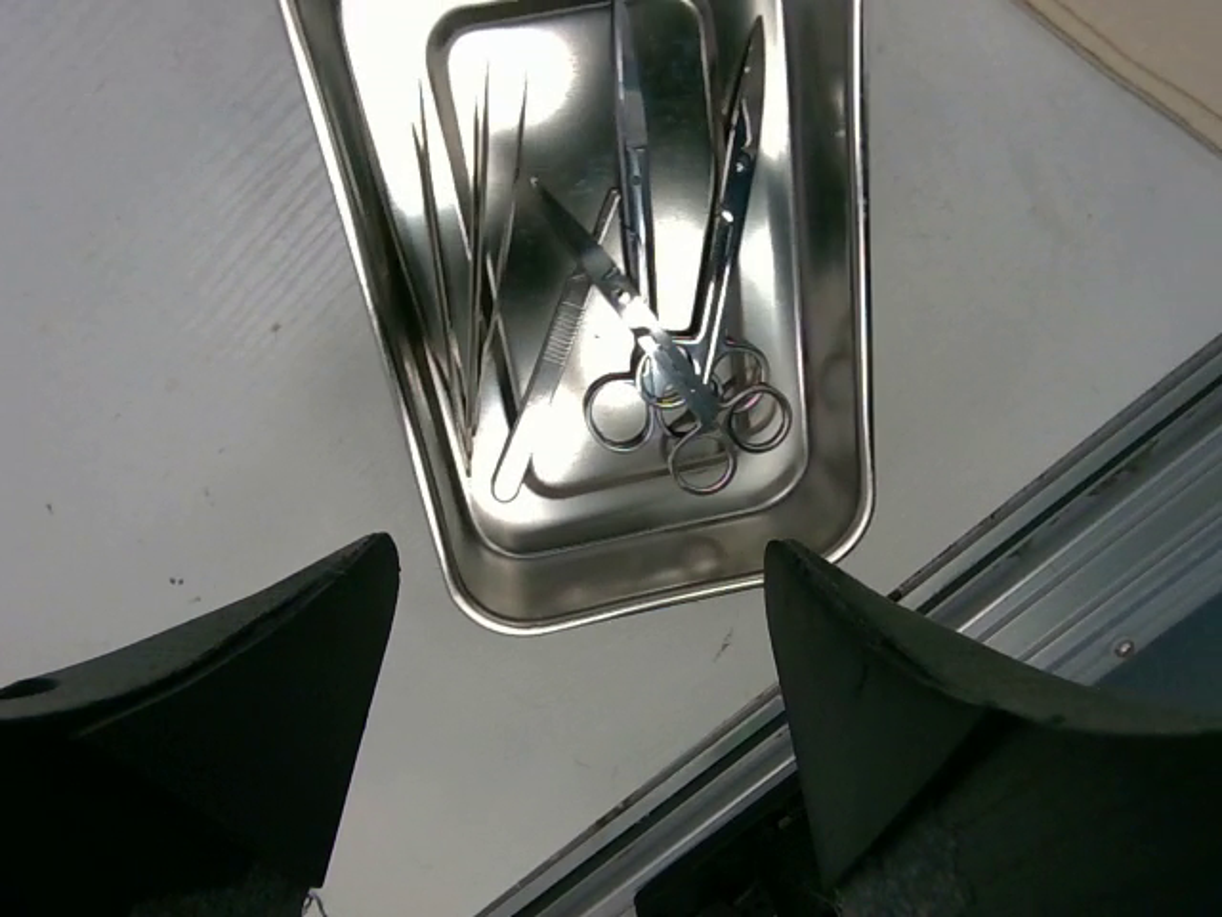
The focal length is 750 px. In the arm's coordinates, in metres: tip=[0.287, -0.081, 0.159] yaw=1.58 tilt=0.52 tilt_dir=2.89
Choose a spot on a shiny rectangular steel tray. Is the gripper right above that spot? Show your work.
Shiny rectangular steel tray: at (600, 539)
Going straight down, the gripper lands at: (544, 369)
Gap right in the image ≈ 0.020 m
Gap up in the image ≈ -0.072 m
Image right, in the arm's axes = (cos(yaw), sin(yaw)) = (cos(1.58), sin(1.58)) = (-0.009, 1.000)
Image up, in the arm's axes = (-sin(yaw), cos(yaw)) = (-1.000, -0.009)
Move = gap right * image right + gap up * image up = 0.020 * (-0.009, 1.000) + (-0.072) * (-1.000, -0.009) = (0.072, 0.021) m
New position = tip + move = (0.287, -0.081) + (0.072, 0.021) = (0.359, -0.060) m
Length of the move = sqrt(0.072^2 + 0.021^2) = 0.075 m
Lined up (within 0.02 m)? 0.075 >= 0.02, so no
